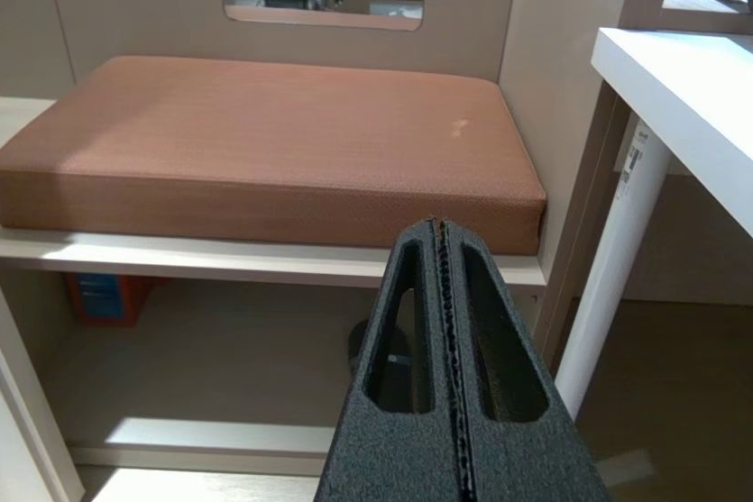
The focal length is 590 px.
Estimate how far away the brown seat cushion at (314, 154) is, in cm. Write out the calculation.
Real size ≈ 65.3 cm
Edges: (13, 138), (531, 166)
Size in pixels = sqrt((531 - 13)^2 + (166 - 138)^2) = 519 px
Depth = focal length * real size / size in pixels = 590 * 65.3 / 519 = 74.2 cm
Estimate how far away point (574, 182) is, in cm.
61.6
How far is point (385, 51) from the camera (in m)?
1.025
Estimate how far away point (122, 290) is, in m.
1.056
